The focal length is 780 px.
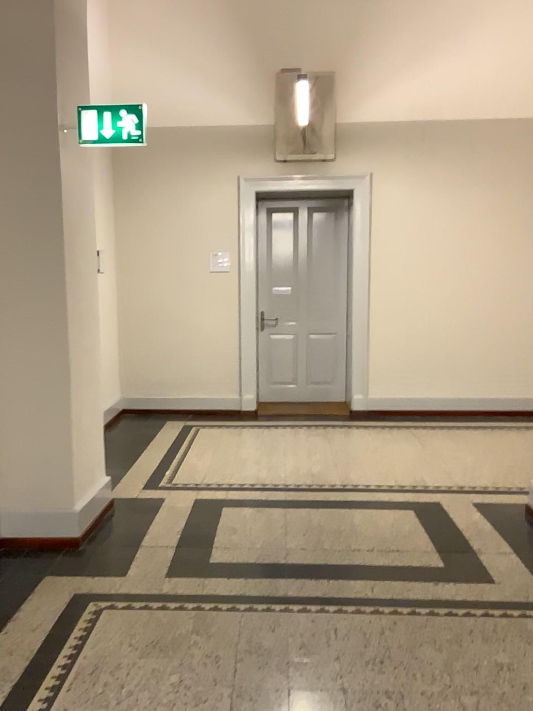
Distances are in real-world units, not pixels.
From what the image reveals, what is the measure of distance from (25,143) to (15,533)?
208 cm

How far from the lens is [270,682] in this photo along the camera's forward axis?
281cm

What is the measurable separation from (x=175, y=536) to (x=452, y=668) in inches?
73.8

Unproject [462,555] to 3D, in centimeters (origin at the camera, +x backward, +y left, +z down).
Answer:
(-410, -104, 105)

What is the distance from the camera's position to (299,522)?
4.59m

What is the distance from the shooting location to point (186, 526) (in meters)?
4.51

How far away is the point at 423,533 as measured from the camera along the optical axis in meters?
4.43

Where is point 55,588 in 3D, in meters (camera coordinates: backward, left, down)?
(-3.63, 1.01, 1.11)

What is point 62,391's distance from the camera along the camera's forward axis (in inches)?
168

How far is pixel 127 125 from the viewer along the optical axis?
4.11m

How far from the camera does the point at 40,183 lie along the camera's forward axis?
4.12 meters

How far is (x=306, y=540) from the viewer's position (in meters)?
4.30

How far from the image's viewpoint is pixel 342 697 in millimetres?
2707

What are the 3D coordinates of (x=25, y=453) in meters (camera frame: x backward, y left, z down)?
(-4.20, 1.32, 0.54)
